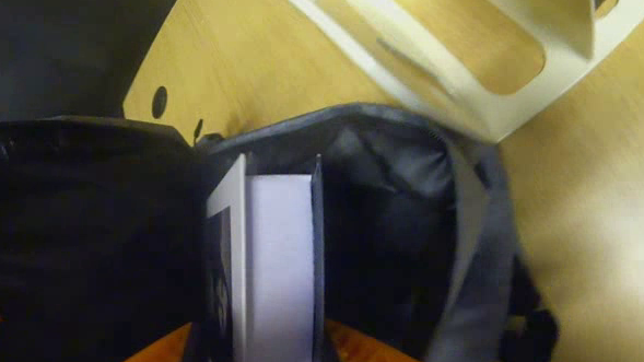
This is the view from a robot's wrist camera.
How far away does the spot at x=54, y=50 sit from the point where this was shot in cm? Answer in JSON. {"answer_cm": 38.2}
Quick check: how far is the spot at x=323, y=101 from the white-paged book at x=280, y=305 in cm? Answer in JSON. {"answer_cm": 19.3}
What's the camera depth reading for the white-paged book at x=280, y=305 in cm? Answer in JSON. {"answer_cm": 10.7}
What is the distance between the camera and the spot at x=487, y=41 in cm? Answer in JSON. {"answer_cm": 18.1}
Camera-wise, the spot at x=276, y=234 or the spot at x=175, y=12, which is closer? Answer in JSON. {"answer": "spot at x=276, y=234"}
How far does the spot at x=323, y=101 lie from the point of view of this shot in cm? Answer in JSON. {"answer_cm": 26.2}
Is the spot at x=323, y=70 more remote from the camera than the spot at x=283, y=323? Answer in JSON. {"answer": true}
